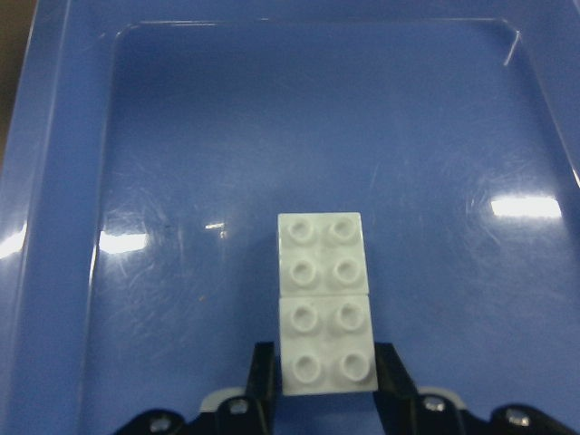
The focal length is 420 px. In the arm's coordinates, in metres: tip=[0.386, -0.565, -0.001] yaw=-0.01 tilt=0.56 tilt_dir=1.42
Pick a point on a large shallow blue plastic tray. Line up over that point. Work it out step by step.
Large shallow blue plastic tray: pixel (178, 122)
Where the gripper would land: (322, 369)
Offset right in the picture ≈ -0.064 m
Offset up in the picture ≈ 0.110 m
Picture right, in the arm's axes = (cos(yaw), sin(yaw)) = (cos(-0.01), sin(-0.01)) = (1.000, -0.010)
Picture up, in the arm's axes = (-sin(yaw), cos(yaw)) = (0.010, 1.000)
Move = offset right · picture right + offset up · picture up = -0.064 · (1.000, -0.010) + 0.110 · (0.010, 1.000) = (-0.063, 0.111) m
Target = tip + move = (0.386, -0.565) + (-0.063, 0.111) = (0.323, -0.454) m
Distance to move = √((-0.063)² + 0.111²) = 0.128 m
Lined up before the move (within 0.02 m)? 0.128 ≥ 0.02, so no
